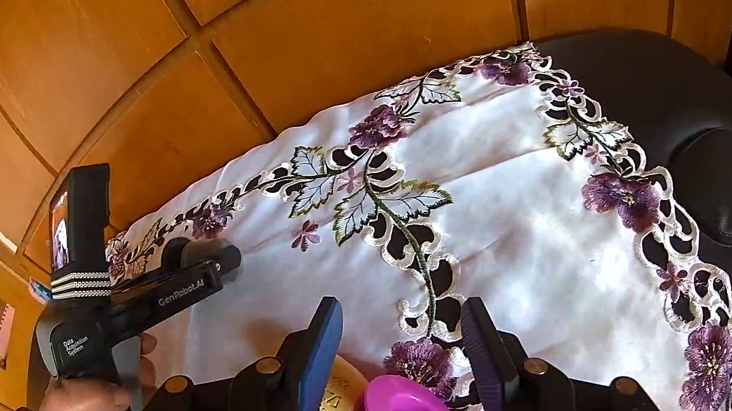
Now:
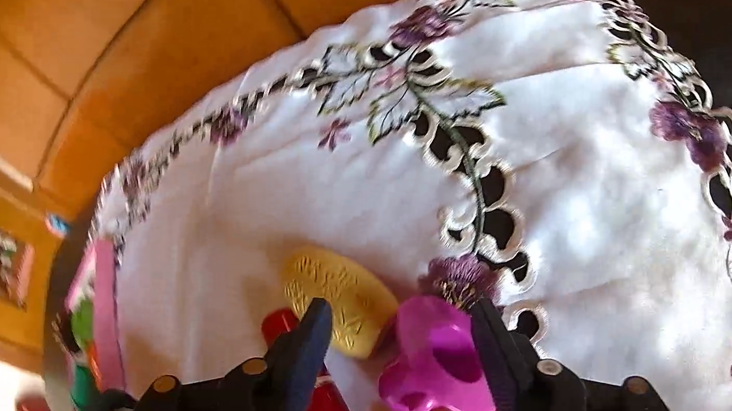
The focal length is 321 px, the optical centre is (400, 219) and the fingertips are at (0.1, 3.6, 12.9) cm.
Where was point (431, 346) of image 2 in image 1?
out of view
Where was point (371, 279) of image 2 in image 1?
[343, 362]
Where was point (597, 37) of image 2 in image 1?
[535, 122]
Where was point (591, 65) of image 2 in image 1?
[528, 153]
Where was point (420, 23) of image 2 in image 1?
[377, 124]
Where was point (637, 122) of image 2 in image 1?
[570, 200]
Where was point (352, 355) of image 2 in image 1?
out of view
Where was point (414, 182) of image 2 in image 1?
[375, 279]
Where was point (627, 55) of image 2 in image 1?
[562, 136]
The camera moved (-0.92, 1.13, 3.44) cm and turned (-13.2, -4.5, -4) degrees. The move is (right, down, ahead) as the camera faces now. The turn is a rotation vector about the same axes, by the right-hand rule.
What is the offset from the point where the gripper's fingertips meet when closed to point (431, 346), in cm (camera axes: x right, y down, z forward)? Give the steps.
In image 1: out of view, so can't triangulate
Estimated depth ~ 11.2 cm
Right of the camera ~ 1.1 cm
Down from the camera ~ 4.7 cm
Offset = (right, down, depth) - fingertips = (1.1, 4.7, 11.2) - (0.1, 3.6, 12.9) = (1.0, 1.1, -1.7) cm
Would the fingertips close on that exact spot? yes
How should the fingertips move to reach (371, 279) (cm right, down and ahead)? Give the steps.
In image 1: (343, 362)
Lens distortion: small
Corrected for the turn = (343, 362) rotated by (13.2, 4.5, 4) degrees = (365, 276)
Shift in x = 365 - 371 = -6 px, too small to triangulate
Estimated depth ~ 15.5 cm
Right of the camera = (x - centre x) * depth / focal length = (371 - 400) * 15.5 / 321 = -1.4 cm
Down from the camera = (y - centre y) * depth / focal length = (279 - 219) * 15.5 / 321 = 2.9 cm
Offset = (right, down, depth) - fingertips = (-1.4, 2.9, 15.5) - (0.1, 3.6, 12.9) = (-1.5, -0.7, 2.6) cm
Would the fingertips close on that exact spot? no
